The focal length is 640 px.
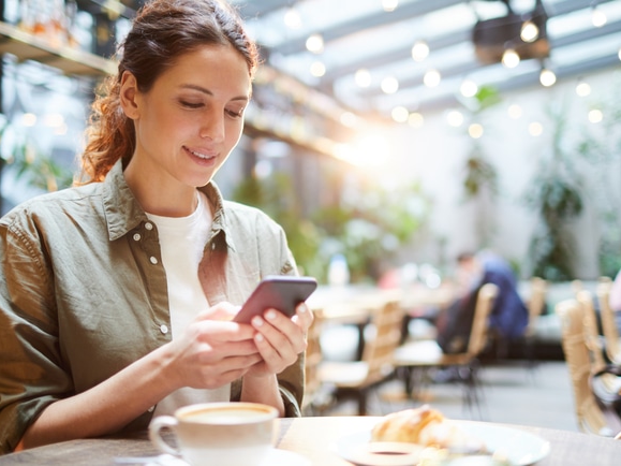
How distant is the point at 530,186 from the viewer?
31.5 feet

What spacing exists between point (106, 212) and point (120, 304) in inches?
7.6

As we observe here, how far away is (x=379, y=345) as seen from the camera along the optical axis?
3987 mm

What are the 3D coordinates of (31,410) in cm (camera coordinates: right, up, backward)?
(-41, -26, -93)

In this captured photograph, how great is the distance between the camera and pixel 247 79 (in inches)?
46.4

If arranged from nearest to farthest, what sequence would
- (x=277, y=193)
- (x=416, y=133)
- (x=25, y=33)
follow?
(x=25, y=33)
(x=277, y=193)
(x=416, y=133)

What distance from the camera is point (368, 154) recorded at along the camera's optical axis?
9.49 metres

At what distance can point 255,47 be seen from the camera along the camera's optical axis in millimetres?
1351

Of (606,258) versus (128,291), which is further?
(606,258)

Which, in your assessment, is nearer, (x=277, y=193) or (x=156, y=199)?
(x=156, y=199)

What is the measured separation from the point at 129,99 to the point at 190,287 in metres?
0.38

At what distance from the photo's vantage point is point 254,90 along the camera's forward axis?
685 centimetres

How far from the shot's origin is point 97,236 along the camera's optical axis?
1143 mm

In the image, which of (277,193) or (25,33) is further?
(277,193)

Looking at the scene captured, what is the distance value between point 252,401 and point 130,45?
0.72 metres

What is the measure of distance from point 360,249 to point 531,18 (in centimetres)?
414

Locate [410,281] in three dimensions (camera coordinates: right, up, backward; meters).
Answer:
(1.19, -0.58, -7.61)

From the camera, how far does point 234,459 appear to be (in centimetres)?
63

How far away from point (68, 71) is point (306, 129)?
13.8ft

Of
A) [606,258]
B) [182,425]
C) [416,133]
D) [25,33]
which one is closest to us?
[182,425]

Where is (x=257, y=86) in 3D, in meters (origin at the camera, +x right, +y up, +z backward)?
(-0.57, 1.59, -6.93)

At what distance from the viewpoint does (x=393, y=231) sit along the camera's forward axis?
10009 mm

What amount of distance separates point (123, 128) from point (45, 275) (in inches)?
17.1
